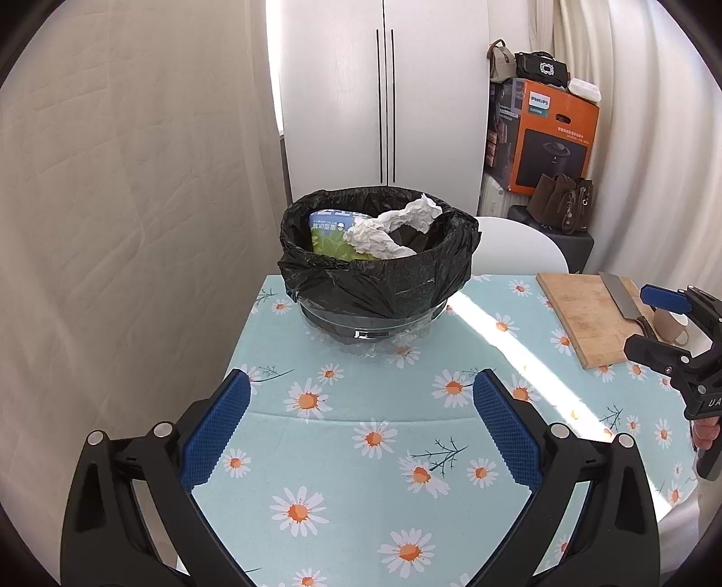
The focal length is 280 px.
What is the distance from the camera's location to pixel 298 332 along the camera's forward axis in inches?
17.68

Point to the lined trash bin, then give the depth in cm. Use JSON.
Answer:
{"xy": [379, 280], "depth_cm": 27.4}

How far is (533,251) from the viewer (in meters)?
0.571

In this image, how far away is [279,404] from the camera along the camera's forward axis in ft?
1.142

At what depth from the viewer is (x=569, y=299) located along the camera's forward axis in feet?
1.483

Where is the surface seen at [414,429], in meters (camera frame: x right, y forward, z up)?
(0.069, 0.317, -0.171)

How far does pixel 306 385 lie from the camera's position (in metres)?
0.372

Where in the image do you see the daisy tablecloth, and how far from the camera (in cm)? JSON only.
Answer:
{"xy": [361, 451], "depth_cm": 29.7}

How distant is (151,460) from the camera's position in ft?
0.159

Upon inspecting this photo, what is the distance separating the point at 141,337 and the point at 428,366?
0.520 metres

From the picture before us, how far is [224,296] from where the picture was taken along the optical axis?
0.750m

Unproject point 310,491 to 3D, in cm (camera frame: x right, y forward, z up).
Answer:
(-5.7, 25.8, -22.8)

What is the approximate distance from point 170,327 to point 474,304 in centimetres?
62.7

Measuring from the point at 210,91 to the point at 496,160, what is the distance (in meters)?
1.220

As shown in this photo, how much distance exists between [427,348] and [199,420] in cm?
37.8

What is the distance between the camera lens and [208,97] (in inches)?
20.61

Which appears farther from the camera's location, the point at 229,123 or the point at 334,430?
the point at 229,123

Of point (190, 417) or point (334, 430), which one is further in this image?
point (334, 430)

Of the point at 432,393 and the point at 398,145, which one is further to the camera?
the point at 398,145
